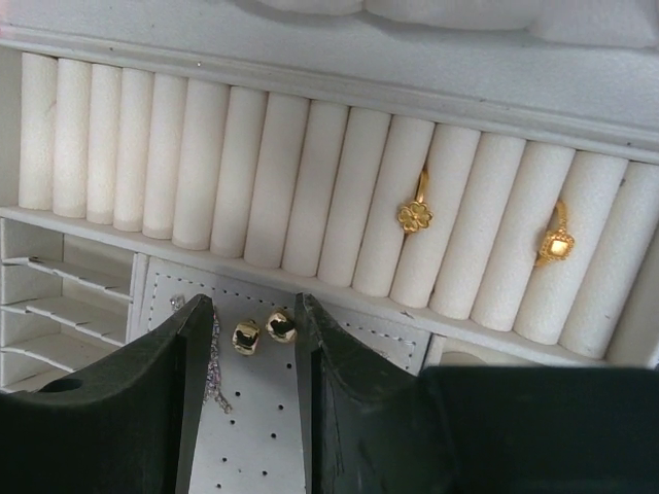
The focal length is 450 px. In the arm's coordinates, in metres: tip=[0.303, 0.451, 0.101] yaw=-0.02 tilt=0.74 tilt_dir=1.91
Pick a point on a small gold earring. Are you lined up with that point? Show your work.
Small gold earring: at (246, 333)
Spot straight below the gripper: (257, 298)
Error right in the image: about -0.004 m
Error up in the image: about -0.012 m
Image right, in the arm's axes = (cos(yaw), sin(yaw)) = (cos(-0.02), sin(-0.02)) = (1.000, -0.020)
Image up, in the arm's axes = (-sin(yaw), cos(yaw)) = (0.020, 1.000)
Move = error right * image right + error up * image up = -0.004 * (1.000, -0.020) + (-0.012) * (0.020, 1.000) = (-0.004, -0.012) m
Target = tip + move = (0.303, 0.451) + (-0.004, -0.012) = (0.299, 0.439) m
Length of the move = sqrt((-0.004)^2 + (-0.012)^2) = 0.013 m
Lined up (within 0.02 m)? 0.013 < 0.02, so yes
